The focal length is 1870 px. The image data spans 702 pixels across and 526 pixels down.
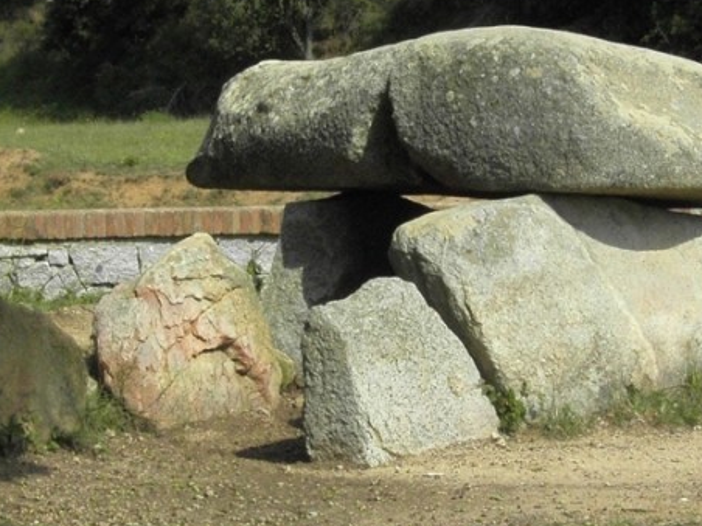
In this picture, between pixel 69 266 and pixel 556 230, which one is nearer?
pixel 556 230

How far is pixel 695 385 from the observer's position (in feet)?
29.7

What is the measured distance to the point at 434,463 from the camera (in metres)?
7.92

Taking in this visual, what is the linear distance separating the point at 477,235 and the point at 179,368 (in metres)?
1.61

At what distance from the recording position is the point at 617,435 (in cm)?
848

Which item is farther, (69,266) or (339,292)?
(69,266)

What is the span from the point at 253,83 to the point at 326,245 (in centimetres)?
96

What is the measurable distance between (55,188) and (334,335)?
799 cm

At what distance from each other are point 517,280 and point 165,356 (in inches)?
68.7

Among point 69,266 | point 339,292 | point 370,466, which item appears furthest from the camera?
point 69,266

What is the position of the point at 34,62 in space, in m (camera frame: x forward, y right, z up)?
(29.55, -4.98, 3.16)

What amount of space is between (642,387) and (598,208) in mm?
941

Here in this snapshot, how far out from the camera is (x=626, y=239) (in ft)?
30.5

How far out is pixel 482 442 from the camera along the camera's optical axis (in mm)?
8257

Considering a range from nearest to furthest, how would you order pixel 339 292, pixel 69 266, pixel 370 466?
pixel 370 466
pixel 339 292
pixel 69 266

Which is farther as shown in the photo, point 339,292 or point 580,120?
point 339,292

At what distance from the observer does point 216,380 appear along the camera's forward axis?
908cm

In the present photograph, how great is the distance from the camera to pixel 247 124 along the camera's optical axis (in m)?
9.65

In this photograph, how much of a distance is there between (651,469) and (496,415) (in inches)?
35.4

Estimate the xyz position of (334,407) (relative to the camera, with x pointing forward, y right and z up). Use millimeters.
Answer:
(7910, -69, -612)

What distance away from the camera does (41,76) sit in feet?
95.2

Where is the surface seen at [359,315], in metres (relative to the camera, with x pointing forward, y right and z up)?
(8.00, 0.04, -0.23)

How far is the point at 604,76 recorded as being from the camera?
8.63 metres
